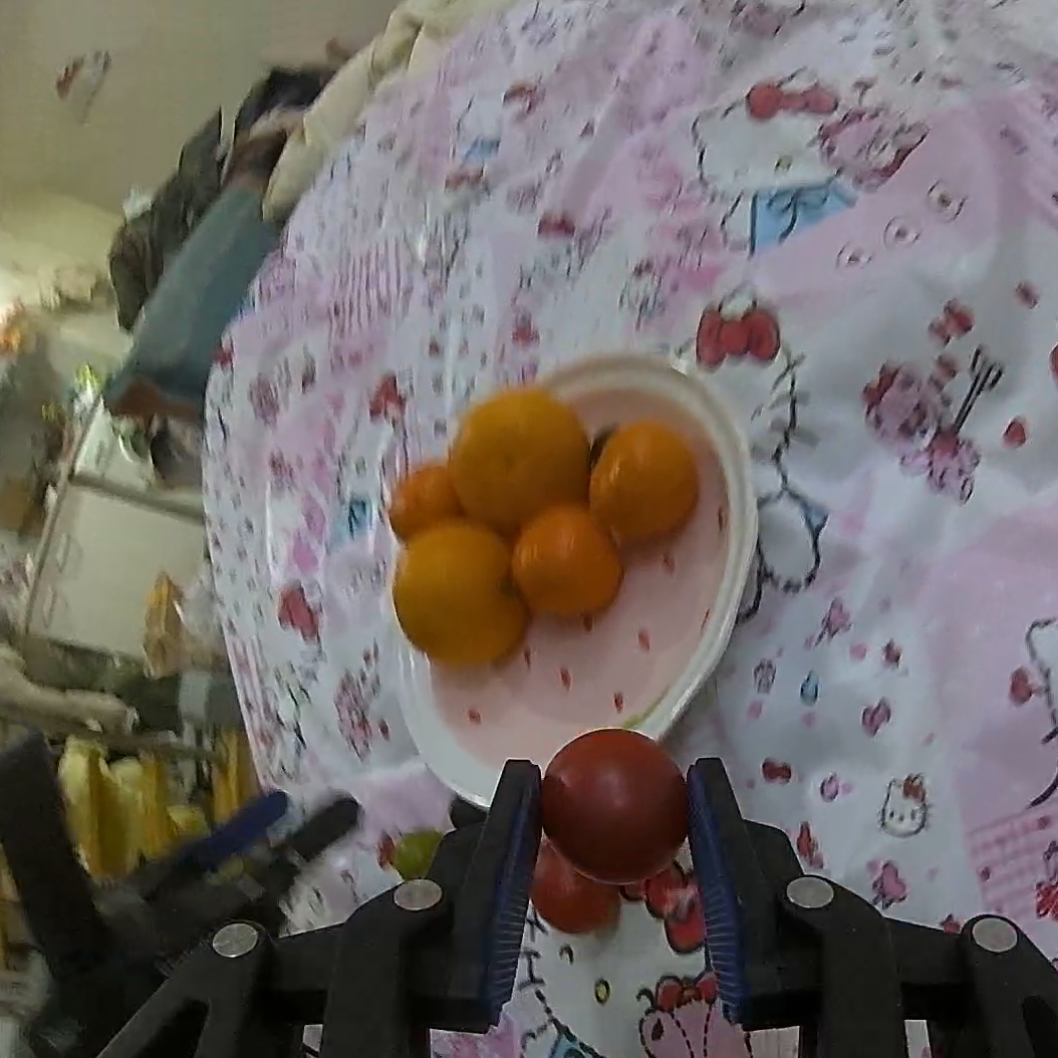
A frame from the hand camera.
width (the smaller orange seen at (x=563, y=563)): 4.1 cm
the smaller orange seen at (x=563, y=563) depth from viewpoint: 22.9 cm
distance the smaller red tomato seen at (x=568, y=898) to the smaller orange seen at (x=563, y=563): 12.2 cm
